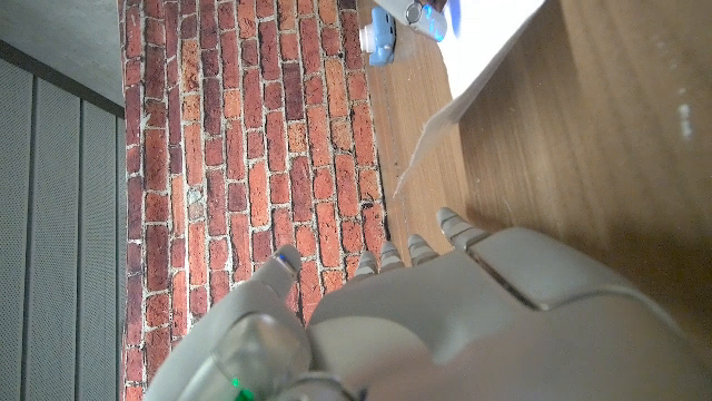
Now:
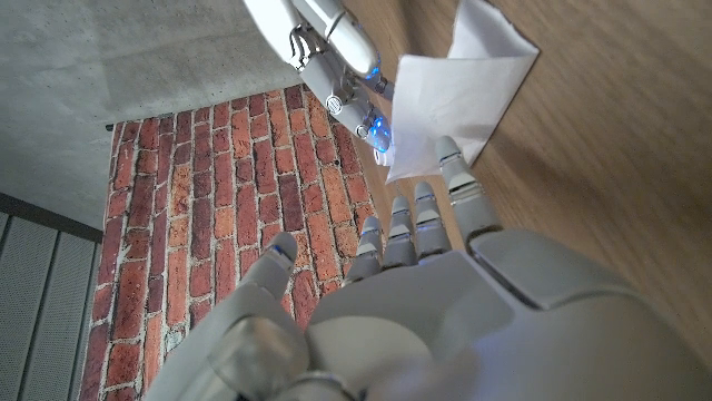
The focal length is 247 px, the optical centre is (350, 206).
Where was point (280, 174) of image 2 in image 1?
[285, 61]
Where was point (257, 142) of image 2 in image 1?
[263, 22]
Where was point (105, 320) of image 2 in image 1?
[137, 173]
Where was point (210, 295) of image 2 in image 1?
[223, 166]
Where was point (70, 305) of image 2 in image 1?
[104, 169]
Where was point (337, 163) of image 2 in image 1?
[341, 56]
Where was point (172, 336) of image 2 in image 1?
[193, 194]
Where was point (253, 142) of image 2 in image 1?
[258, 21]
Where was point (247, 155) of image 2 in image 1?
[252, 36]
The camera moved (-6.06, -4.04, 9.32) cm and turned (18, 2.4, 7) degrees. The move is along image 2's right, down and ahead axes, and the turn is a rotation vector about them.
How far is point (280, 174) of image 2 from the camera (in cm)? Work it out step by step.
In image 1: (285, 61)
Lens distortion: small, but non-square pixels can throw off triangulation
Depth: about 79.9 cm
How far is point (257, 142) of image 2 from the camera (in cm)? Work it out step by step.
In image 1: (263, 22)
Lens distortion: small, but non-square pixels can throw off triangulation
Depth: about 85.4 cm
